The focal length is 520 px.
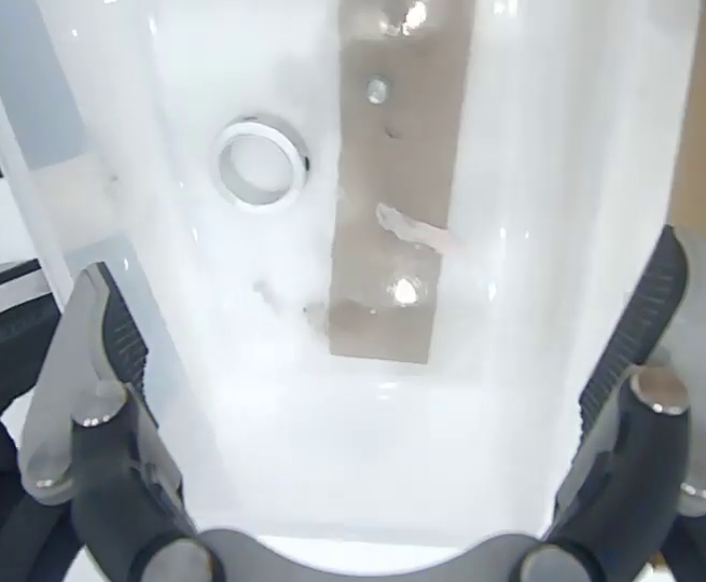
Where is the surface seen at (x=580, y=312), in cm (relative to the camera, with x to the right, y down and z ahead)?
(13.6, 1.2, 29.8)

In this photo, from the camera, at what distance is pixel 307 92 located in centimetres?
23.8

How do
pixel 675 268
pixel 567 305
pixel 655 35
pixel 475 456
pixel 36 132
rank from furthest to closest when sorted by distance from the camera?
1. pixel 475 456
2. pixel 567 305
3. pixel 36 132
4. pixel 655 35
5. pixel 675 268

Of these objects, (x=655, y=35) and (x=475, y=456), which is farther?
(x=475, y=456)

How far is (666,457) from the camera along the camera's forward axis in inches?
2.90

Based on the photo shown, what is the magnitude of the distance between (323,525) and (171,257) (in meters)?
0.27

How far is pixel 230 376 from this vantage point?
352mm

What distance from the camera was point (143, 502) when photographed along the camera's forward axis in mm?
74

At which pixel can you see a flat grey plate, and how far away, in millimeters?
[400,170], 256 millimeters

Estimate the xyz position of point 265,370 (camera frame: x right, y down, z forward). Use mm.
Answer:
(-52, 51, 346)

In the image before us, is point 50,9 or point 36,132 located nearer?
point 50,9

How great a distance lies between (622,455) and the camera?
74mm

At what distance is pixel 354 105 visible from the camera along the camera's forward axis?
239 mm

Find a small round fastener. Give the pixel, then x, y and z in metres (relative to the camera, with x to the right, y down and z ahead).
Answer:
(378, 92), at (0.016, -0.094, 0.235)

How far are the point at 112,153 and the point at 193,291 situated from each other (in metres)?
0.09

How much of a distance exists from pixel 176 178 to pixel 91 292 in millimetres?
178

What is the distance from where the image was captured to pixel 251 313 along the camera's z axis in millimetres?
319

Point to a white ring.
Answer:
(261,162)

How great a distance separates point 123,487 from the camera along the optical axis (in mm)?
75

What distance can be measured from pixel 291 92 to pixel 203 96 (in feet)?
0.15
